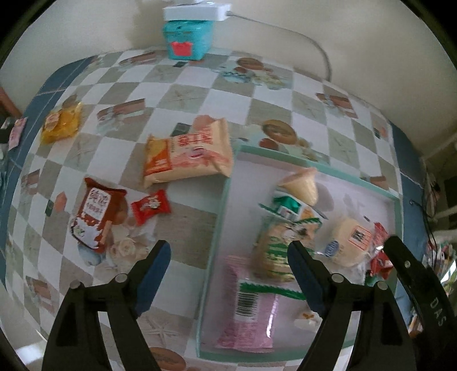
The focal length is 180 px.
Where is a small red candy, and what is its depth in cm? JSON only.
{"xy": [149, 207], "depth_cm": 16.9}
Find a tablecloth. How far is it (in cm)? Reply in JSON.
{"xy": [185, 94], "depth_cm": 23.2}
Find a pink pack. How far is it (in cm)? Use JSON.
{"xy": [248, 308], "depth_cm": 12.9}
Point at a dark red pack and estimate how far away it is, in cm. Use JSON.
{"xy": [96, 214], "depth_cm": 15.1}
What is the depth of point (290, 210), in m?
0.17
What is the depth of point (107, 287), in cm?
6.0
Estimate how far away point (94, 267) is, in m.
0.16
